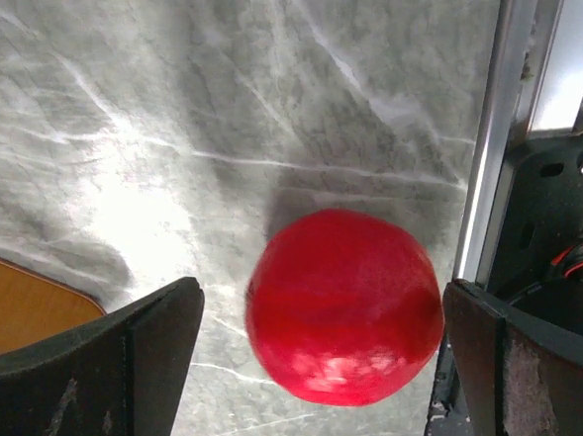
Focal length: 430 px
From the end effector fingertips to the red fruit at column 343, row 297 it is 15 mm.
